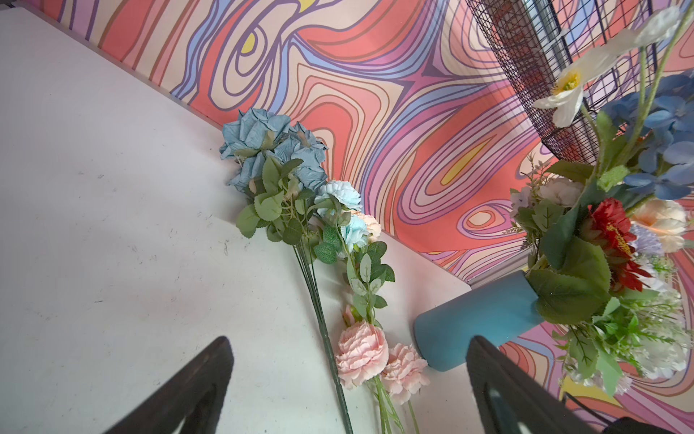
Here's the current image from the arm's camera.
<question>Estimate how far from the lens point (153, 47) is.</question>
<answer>About 0.371 m.</answer>
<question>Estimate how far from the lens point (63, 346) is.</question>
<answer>About 0.174 m.</answer>
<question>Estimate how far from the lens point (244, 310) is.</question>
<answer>About 0.275 m.</answer>
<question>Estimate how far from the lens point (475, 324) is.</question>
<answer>About 0.393 m.</answer>
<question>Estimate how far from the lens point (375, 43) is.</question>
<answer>About 0.404 m.</answer>
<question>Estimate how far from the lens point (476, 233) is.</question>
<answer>About 0.736 m.</answer>
